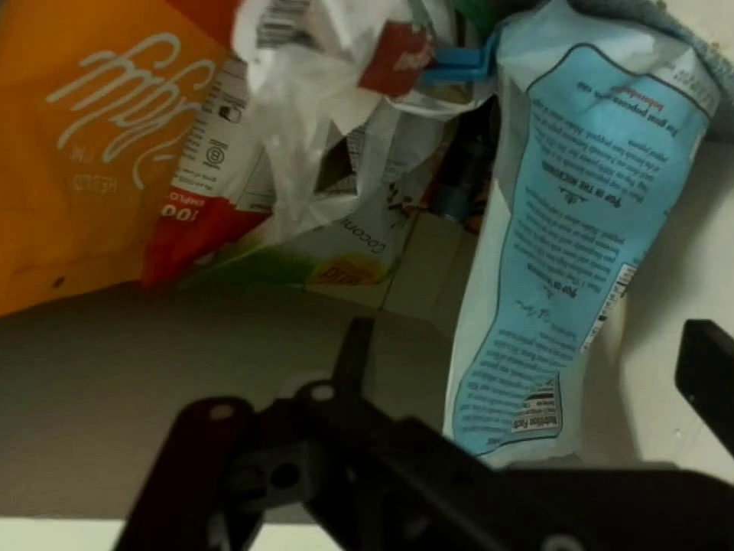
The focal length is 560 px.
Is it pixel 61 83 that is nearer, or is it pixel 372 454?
pixel 372 454

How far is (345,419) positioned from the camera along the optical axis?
10.7 centimetres

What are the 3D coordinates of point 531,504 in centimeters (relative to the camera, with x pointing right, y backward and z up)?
(2.2, -7.4, -3.1)

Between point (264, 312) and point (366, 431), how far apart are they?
0.26 meters

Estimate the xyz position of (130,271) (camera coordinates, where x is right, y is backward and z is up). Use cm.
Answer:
(-11.2, -27.8, 0.2)

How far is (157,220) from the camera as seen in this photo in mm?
286

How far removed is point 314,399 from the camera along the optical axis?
0.11 m

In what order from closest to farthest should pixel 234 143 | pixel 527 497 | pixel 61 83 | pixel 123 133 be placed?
pixel 527 497, pixel 61 83, pixel 123 133, pixel 234 143

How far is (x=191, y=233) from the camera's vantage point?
0.999 feet

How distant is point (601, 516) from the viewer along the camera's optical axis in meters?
0.08

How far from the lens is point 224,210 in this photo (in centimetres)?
30.6

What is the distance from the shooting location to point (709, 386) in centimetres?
13.5

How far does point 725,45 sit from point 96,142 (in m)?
0.24

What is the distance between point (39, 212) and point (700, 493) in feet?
0.68

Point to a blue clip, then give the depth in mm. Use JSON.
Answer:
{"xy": [459, 65], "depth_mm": 229}

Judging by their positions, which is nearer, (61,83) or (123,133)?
(61,83)

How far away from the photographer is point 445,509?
0.253 ft
